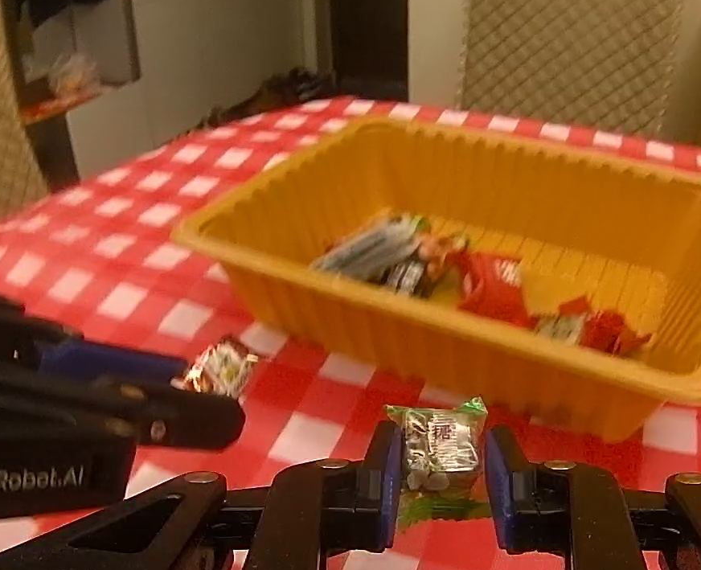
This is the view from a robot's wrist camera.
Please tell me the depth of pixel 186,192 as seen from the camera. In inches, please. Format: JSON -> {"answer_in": 20.1}
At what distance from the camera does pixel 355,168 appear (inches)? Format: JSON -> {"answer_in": 16.9}
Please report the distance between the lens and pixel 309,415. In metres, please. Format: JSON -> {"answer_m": 0.287}
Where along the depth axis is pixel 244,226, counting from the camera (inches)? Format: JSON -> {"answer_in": 13.5}
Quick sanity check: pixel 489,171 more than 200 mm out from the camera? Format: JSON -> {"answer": true}
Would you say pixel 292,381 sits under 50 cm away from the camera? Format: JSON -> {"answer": true}
